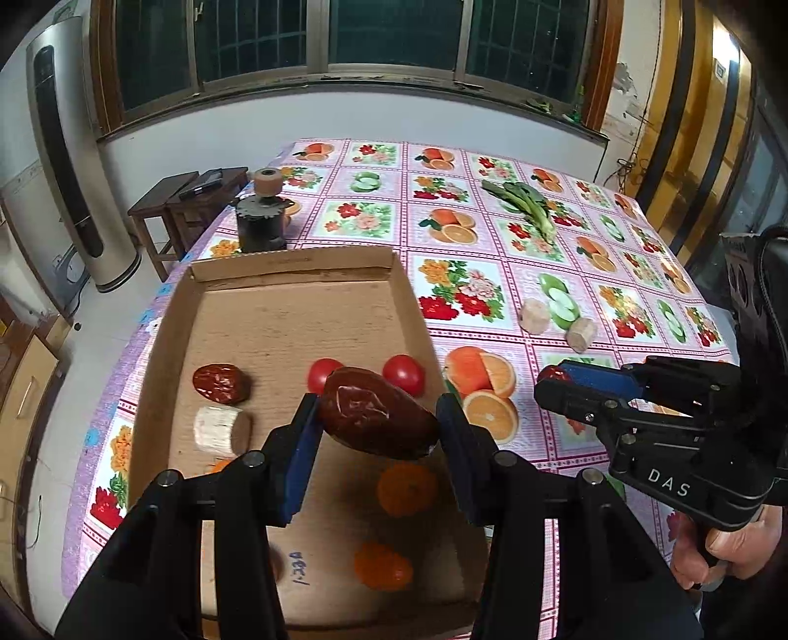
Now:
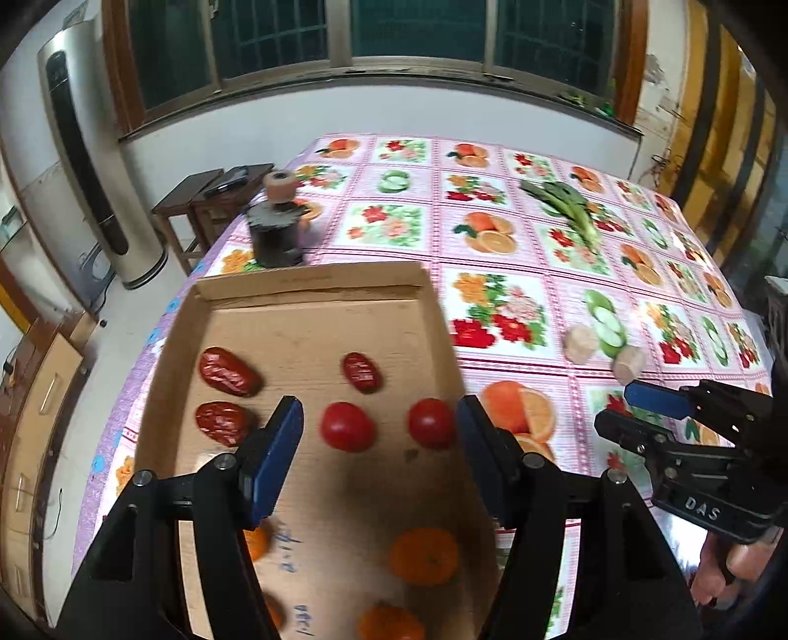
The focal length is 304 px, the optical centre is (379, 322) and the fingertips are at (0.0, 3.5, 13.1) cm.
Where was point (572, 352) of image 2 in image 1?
[528, 324]
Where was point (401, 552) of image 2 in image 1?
[384, 485]
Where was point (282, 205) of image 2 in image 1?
[268, 198]
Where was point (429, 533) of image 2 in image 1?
[407, 467]
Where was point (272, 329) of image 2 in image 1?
[259, 306]
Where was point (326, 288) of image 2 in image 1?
[308, 269]
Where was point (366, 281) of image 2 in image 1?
[343, 263]
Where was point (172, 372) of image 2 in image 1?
[169, 343]
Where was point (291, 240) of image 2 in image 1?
[276, 231]
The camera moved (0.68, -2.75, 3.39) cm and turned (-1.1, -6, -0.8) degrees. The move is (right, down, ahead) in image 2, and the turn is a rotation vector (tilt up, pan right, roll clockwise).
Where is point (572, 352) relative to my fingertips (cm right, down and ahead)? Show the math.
Match in image 1: (528, 324)
Lens distortion: too large to triangulate
Depth ≈ 21.5 cm
Right of the camera ≈ 16.2 cm
Down from the camera ≈ 2.5 cm
From the fingertips = (right, down, depth) - fingertips = (16.2, 2.5, 21.5) - (0.0, 3.5, 13.1) = (16.2, -1.0, 8.4) cm
Between the fingers? no
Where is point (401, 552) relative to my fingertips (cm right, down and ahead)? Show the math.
Match in image 1: (384, 485)
Lens distortion: too large to triangulate
Depth ≈ 12.2 cm
Right of the camera ≈ 1.2 cm
Down from the camera ≈ 11.7 cm
From the fingertips = (right, down, depth) - fingertips = (1.2, 11.7, 12.2) - (0.0, 3.5, 13.1) = (1.2, 8.2, -0.9) cm
Between the fingers? no
